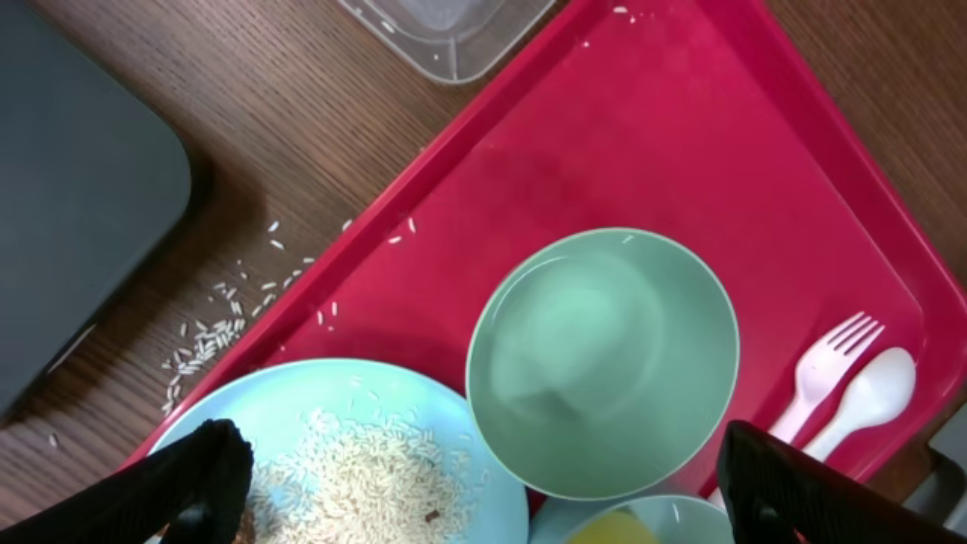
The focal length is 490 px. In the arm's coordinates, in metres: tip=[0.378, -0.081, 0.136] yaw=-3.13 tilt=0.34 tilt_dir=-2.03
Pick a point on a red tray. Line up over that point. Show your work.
Red tray: pixel (656, 123)
Going straight down, the gripper lands at: (435, 297)
Gap right in the image ≈ 0.107 m
Gap up in the image ≈ 0.085 m
Image right, in the arm's axes = (cos(yaw), sin(yaw)) = (cos(-3.13), sin(-3.13)) = (-1.000, -0.012)
Image up, in the arm's axes = (-sin(yaw), cos(yaw)) = (0.012, -1.000)
Move = gap right * image right + gap up * image up = 0.107 * (-1.000, -0.012) + 0.085 * (0.012, -1.000) = (-0.106, -0.086) m
Goal = tip + move = (0.378, -0.081) + (-0.106, -0.086) = (0.272, -0.167) m
Distance to move = sqrt((-0.106)^2 + (-0.086)^2) = 0.136 m
Lined up before the move (within 0.02 m)? 0.136 >= 0.02, so no
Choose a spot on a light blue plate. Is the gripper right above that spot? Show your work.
Light blue plate: pixel (266, 399)
Going straight down, the gripper lands at: (435, 297)
Gap right in the image ≈ -0.079 m
Gap up in the image ≈ -0.045 m
Image right, in the arm's axes = (cos(yaw), sin(yaw)) = (cos(-3.13), sin(-3.13)) = (-1.000, -0.012)
Image up, in the arm's axes = (-sin(yaw), cos(yaw)) = (0.012, -1.000)
Move = gap right * image right + gap up * image up = -0.079 * (-1.000, -0.012) + (-0.045) * (0.012, -1.000) = (0.078, 0.046) m
Goal = tip + move = (0.378, -0.081) + (0.078, 0.046) = (0.456, -0.035) m
Distance to move = sqrt(0.078^2 + 0.046^2) = 0.091 m
Lined up (within 0.02 m)? 0.091 >= 0.02, so no
